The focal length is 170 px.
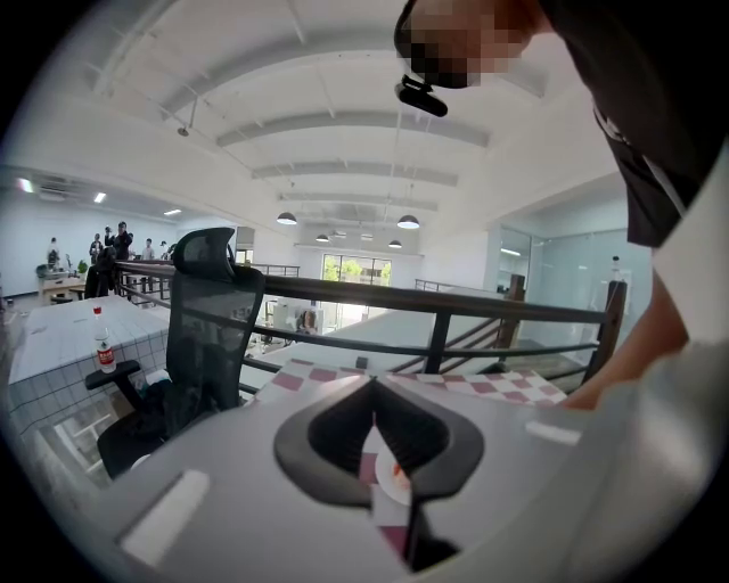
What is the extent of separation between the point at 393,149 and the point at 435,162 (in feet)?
3.23

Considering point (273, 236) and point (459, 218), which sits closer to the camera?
point (459, 218)

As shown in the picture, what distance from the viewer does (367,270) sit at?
5.43 metres

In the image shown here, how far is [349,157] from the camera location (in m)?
3.41

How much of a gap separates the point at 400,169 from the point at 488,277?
125.09 inches

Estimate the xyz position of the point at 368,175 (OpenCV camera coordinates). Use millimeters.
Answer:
(-2, -2826, 3767)

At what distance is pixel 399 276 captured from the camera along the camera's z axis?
17.717 ft

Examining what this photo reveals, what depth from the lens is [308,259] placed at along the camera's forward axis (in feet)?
17.82

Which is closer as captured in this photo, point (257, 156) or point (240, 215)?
point (257, 156)

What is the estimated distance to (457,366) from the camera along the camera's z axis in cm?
216.8

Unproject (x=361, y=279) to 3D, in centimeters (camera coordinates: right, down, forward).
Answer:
(-21.9, -35.6, 545.3)

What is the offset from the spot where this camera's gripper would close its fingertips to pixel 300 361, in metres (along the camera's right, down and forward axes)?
(-0.247, 0.195, 0.443)

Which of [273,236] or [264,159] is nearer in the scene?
[264,159]

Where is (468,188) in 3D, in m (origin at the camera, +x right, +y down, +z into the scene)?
(2.239, -2.293, 3.198)

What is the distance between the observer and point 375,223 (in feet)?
17.80

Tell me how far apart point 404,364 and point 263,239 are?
5340mm

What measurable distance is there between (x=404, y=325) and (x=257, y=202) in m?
5.04

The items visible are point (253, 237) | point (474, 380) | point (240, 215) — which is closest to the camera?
point (474, 380)

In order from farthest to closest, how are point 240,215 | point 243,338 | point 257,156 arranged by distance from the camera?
1. point 240,215
2. point 257,156
3. point 243,338

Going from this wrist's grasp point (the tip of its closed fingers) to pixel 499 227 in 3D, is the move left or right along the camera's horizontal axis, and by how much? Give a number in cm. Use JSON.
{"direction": "right", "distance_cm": 252.3}

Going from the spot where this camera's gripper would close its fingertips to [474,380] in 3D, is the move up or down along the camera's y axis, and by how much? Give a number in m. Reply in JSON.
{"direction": "down", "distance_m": 0.265}

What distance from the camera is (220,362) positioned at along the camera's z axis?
0.41 m

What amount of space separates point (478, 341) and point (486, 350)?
1.94 m

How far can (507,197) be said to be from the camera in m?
2.05

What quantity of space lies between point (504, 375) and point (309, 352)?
2.07 meters

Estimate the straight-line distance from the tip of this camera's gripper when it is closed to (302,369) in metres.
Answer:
0.50

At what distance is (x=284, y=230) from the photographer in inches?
208.87
